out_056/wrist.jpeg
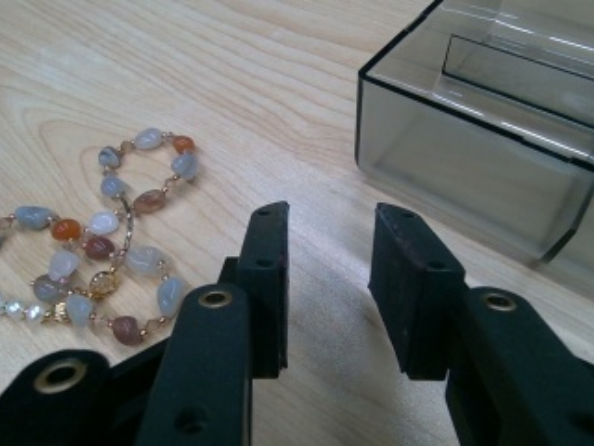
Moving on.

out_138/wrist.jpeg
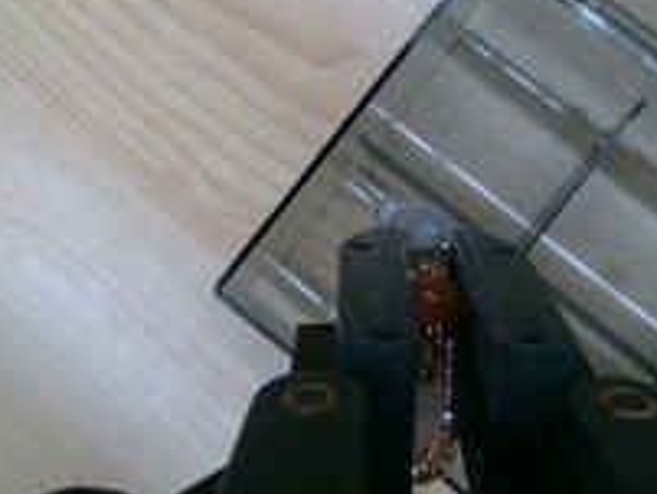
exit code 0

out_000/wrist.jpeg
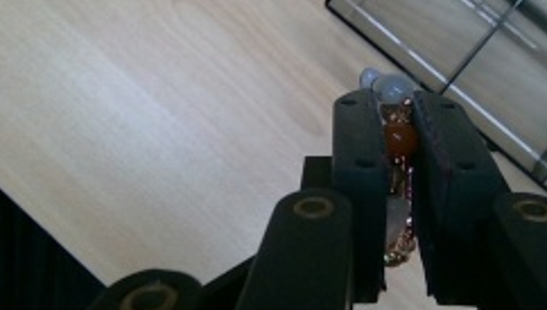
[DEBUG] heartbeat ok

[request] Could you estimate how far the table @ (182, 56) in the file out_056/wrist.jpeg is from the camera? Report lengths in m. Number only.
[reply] 0.192
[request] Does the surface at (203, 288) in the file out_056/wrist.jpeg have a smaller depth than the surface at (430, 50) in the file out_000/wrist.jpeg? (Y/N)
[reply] Y
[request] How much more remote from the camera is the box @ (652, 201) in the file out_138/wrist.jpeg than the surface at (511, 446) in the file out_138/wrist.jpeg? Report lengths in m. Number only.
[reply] 0.147
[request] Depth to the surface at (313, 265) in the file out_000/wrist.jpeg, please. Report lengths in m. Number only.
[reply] 0.062
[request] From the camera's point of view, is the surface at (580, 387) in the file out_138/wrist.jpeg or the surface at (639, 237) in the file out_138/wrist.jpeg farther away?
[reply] surface at (639, 237) in the file out_138/wrist.jpeg
